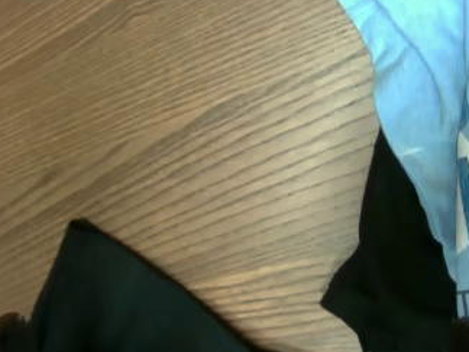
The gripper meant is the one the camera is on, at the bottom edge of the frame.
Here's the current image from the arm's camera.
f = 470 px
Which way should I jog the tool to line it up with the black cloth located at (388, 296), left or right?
Right.

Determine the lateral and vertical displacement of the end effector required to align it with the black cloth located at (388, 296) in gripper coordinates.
The alignment correction needed for the black cloth located at (388, 296) in the gripper's own frame is 9.1 cm to the right and 11.8 cm down.

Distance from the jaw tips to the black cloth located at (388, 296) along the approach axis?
The black cloth located at (388, 296) is 15.7 cm ahead.

